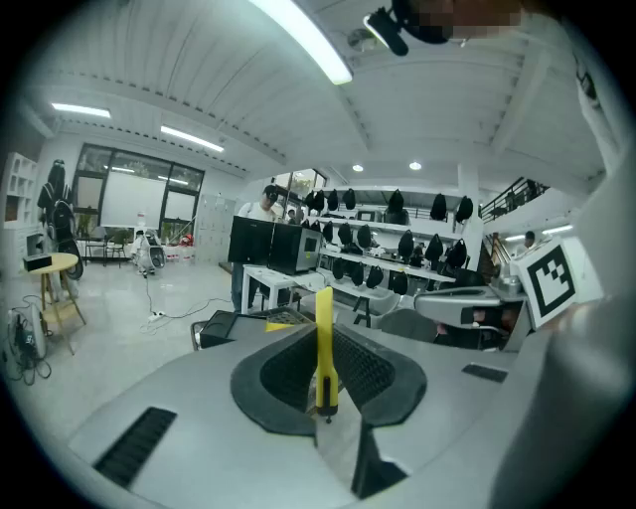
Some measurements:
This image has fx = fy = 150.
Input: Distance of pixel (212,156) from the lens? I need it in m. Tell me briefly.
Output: Roughly 3.08 m.
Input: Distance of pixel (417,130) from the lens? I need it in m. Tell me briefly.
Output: Roughly 1.50 m.
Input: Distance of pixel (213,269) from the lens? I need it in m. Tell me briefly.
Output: Roughly 3.14 m.
